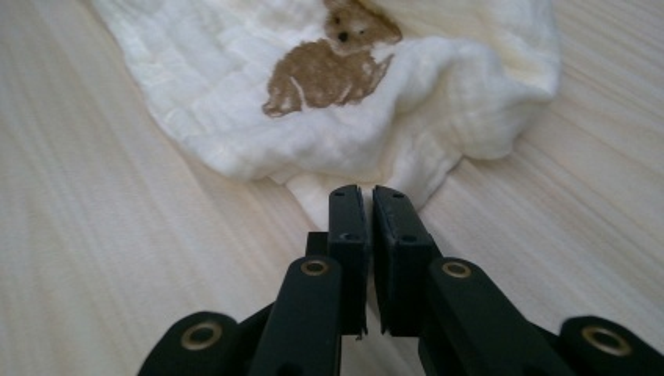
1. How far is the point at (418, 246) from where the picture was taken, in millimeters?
In camera coordinates, the point at (418, 246) has a depth of 72mm.
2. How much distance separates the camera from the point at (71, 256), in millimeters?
From where the picture was taken, the point at (71, 256) is about 121mm away.
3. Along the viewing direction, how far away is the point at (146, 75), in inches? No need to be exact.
From where the picture was taken, the point at (146, 75) is about 6in away.
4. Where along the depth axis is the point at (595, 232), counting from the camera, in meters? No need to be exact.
The estimated depth of the point at (595, 232) from the camera is 0.11m.
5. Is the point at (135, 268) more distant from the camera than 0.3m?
No.
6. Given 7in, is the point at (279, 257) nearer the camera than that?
Yes.
